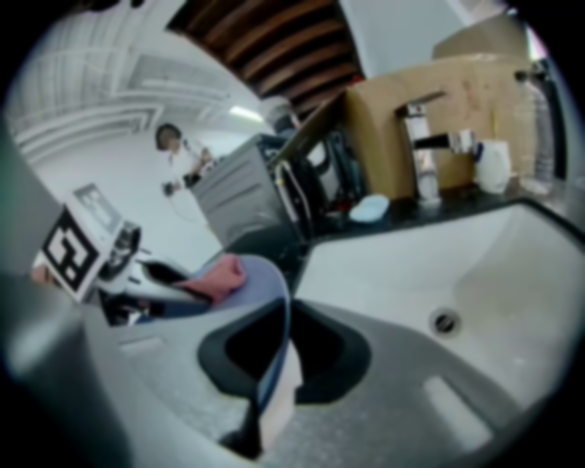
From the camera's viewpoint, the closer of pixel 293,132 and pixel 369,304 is pixel 369,304.
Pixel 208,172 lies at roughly 0.55 m from the camera.
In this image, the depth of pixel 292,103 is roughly 1.48 m.
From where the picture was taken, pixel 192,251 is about 1.68 m away.
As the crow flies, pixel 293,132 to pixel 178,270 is 1.33 m.
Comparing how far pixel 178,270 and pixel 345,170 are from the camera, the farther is pixel 345,170.
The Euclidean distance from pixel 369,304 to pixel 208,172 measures 0.71 m.
